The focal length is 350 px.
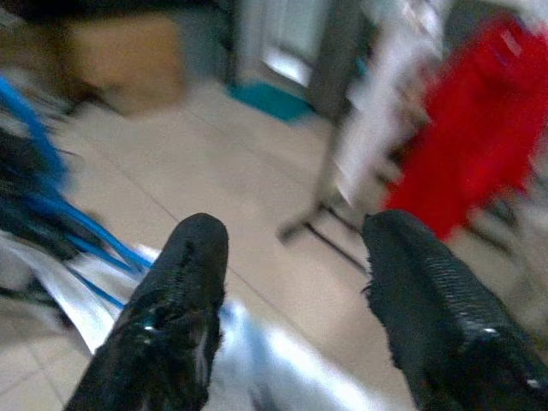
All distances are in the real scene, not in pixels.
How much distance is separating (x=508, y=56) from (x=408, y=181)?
37.0cm

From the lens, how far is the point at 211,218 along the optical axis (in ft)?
0.32

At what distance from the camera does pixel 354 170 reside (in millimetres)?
956

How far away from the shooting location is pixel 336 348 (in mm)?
902

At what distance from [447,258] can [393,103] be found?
0.83 m

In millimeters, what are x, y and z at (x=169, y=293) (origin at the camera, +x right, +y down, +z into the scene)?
(-20, 17, 64)

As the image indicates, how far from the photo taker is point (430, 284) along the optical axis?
66mm

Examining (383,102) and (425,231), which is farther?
(383,102)

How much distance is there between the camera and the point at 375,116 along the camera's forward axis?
883 millimetres

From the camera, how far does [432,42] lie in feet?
2.37

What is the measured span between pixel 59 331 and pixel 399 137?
3.404 ft

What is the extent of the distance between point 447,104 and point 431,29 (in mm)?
191

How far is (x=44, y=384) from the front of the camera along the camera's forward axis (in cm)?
83.7

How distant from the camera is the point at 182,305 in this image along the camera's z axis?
0.06 meters

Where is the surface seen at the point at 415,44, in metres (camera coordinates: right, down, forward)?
(0.318, -0.351, 0.772)

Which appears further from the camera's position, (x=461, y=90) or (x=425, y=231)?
(x=461, y=90)
